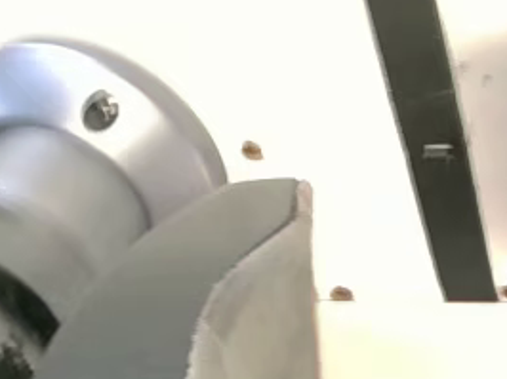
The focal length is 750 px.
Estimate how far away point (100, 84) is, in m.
0.238
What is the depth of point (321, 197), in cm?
25.9
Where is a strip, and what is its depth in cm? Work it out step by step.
Location: (418, 84)
Edge pixels: (390, 97), (453, 83)
Size in the image = √((453 - 390)² + (97 - 83)²) = 65 px
Actual size ≈ 1.9 cm
Distance from the camera = focal length · actual size / size in the image = 750 · 1.9 / 65 = 21.9 cm
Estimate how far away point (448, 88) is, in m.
0.216
